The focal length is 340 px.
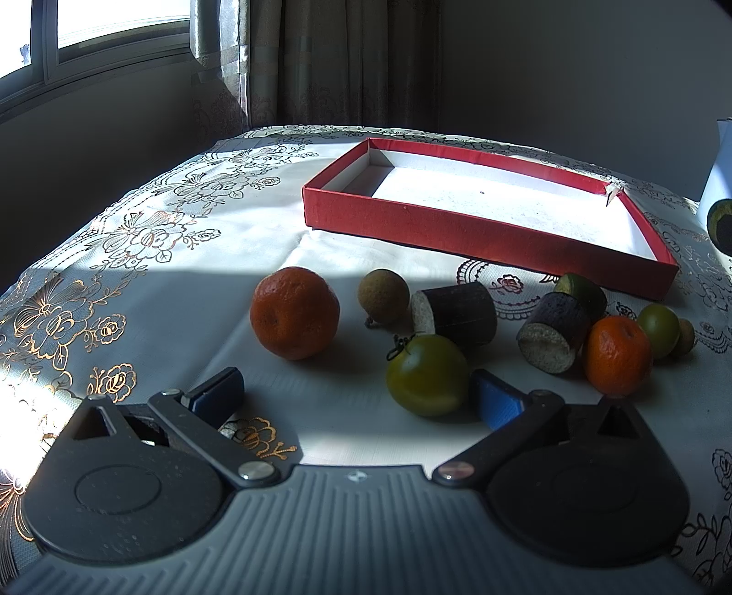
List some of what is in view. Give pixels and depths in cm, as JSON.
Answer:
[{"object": "red tray", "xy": [458, 231], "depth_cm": 22.8}, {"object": "floral-clothed worktop", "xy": [151, 293], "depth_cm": 20.6}]

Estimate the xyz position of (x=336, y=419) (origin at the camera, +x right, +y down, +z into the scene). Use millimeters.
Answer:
(-9, 56, 139)

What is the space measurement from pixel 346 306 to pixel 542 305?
11.1cm

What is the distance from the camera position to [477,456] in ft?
0.209

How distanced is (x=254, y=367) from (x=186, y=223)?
0.193 m

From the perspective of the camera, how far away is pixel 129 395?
140 millimetres

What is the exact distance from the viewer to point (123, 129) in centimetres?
57.2

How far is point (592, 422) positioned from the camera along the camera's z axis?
2.66 inches

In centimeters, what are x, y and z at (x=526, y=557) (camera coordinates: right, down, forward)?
(2.6, 4.0, 3.5)

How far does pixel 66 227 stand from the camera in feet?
1.765

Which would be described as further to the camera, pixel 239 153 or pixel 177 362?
pixel 239 153

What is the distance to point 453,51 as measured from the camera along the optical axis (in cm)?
103.0

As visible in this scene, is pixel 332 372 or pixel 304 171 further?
pixel 304 171

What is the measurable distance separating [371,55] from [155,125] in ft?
1.981

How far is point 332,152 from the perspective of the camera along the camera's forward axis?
1.493 ft

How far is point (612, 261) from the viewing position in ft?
0.644

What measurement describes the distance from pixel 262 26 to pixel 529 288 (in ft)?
2.326
